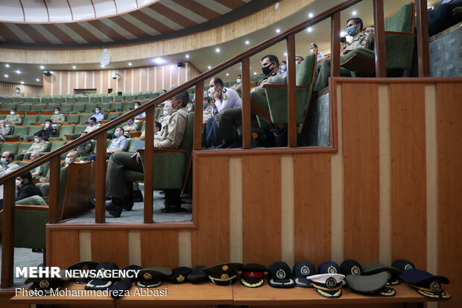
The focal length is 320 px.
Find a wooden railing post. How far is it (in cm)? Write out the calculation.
Pixel: (148, 164)
Opposite edges: (148, 222), (151, 106)
Span in pixels = sqrt((151 - 148)^2 + (222 - 106)^2) = 116 px
True span ≈ 84.8 cm
Depth = focal length * true span / span in pixels = 320 * 84.8 / 116 = 233.9 cm
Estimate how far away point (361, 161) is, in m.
2.251
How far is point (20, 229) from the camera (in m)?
2.691
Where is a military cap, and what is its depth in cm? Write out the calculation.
Pixel: (426, 283)
Opposite edges: (402, 273), (450, 295)
Span in pixels = sqrt((450 - 402)^2 + (295 - 273)^2) = 53 px
True span ≈ 32.9 cm
Depth = focal length * true span / span in pixels = 320 * 32.9 / 53 = 198.6 cm
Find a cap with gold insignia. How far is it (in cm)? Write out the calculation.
Pixel: (371, 284)
Opposite edges: (345, 279), (394, 289)
Span in pixels = sqrt((394 - 345)^2 + (289 - 279)^2) = 50 px
True span ≈ 31.1 cm
Depth = focal length * true span / span in pixels = 320 * 31.1 / 50 = 199.0 cm
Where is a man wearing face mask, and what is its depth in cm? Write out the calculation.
Pixel: (134, 159)
Opposite edges: (106, 209), (188, 94)
Span in pixels = sqrt((188 - 106)^2 + (209 - 94)^2) = 141 px
True span ≈ 121.9 cm
Depth = focal length * true span / span in pixels = 320 * 121.9 / 141 = 276.7 cm
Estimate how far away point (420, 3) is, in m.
2.360
